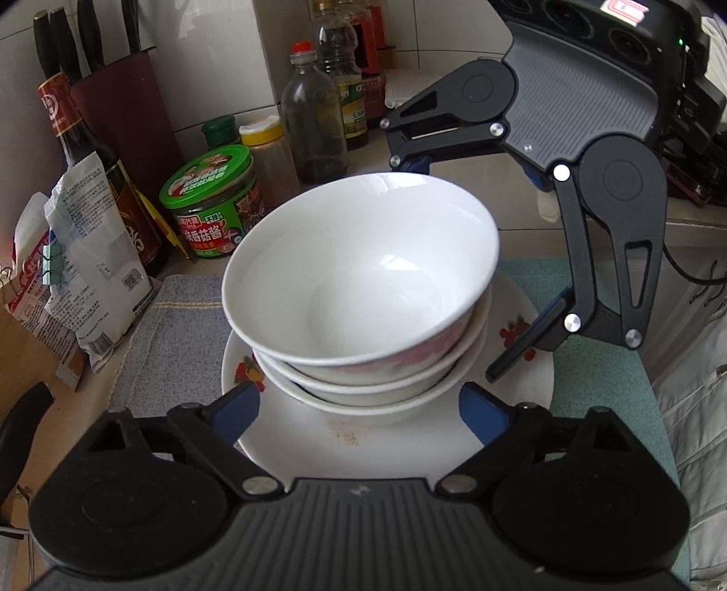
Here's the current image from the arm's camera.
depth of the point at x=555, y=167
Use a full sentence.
The camera is separated from the point at x=555, y=167 by 4.9 in.
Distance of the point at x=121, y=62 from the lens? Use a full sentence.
The range from the camera to the point at x=121, y=62 is 8.3 in.
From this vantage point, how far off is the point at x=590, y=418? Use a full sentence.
The image puts the point at x=590, y=418 at a depth of 3.1 in.
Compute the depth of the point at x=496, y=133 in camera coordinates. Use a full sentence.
Measured from the camera, the point at x=496, y=133 is 5.6 in away.
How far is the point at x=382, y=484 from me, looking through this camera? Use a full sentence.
The depth of the point at x=382, y=484 is 2.4 in.
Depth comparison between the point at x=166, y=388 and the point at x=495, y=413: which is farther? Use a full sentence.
Seen from the camera, of the point at x=166, y=388 and the point at x=495, y=413 the further one is the point at x=166, y=388.
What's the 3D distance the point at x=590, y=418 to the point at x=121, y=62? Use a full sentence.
The real-world distance between the point at x=590, y=418 and the point at x=121, y=62 is approximately 17.4 in.
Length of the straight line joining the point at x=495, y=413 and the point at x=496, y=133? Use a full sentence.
The estimated distance from the point at x=496, y=133 to the point at x=495, y=413 is 5.1 in.
